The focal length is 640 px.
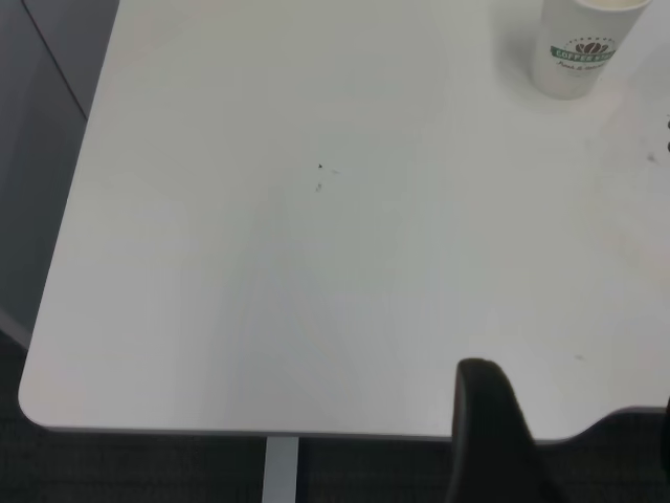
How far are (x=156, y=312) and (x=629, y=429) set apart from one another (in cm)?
104.4

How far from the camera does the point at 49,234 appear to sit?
3.278 feet

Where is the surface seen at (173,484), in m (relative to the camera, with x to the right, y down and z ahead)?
(-0.315, 0.422, 1.208)

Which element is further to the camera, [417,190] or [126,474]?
[126,474]

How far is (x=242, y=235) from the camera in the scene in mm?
540

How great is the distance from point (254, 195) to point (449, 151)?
17.8 centimetres

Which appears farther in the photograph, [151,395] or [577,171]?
[577,171]

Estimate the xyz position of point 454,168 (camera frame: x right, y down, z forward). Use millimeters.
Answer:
(100, -81, 567)

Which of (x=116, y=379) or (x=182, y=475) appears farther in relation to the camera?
(x=182, y=475)

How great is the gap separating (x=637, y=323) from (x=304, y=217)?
27.8 centimetres

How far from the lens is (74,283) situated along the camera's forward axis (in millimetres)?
523

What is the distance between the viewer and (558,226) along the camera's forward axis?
540mm

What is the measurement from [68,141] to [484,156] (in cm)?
77.9

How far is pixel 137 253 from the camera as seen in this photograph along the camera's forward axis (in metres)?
0.535

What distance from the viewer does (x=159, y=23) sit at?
64.6cm

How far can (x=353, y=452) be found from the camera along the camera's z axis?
4.027ft

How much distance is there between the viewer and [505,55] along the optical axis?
0.623m
